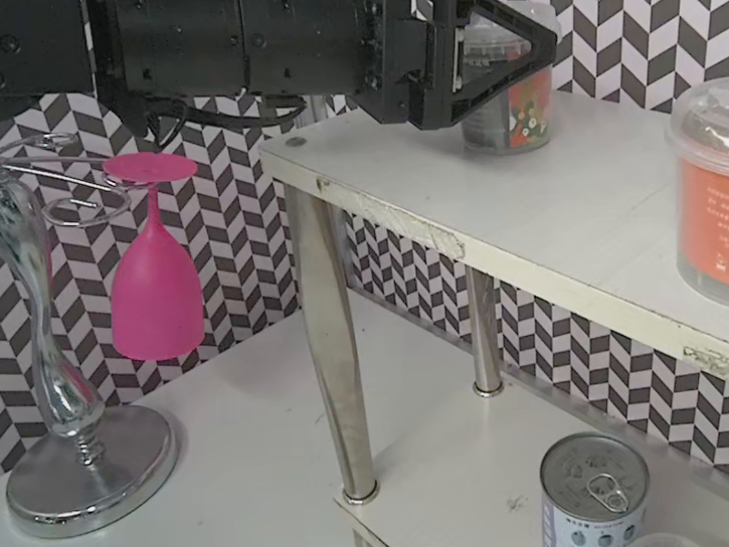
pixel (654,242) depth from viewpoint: 28 cm
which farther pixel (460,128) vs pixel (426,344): pixel (426,344)
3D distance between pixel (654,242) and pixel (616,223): 2 cm
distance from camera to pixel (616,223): 30 cm
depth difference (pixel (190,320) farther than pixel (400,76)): 35 cm
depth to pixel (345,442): 53 cm
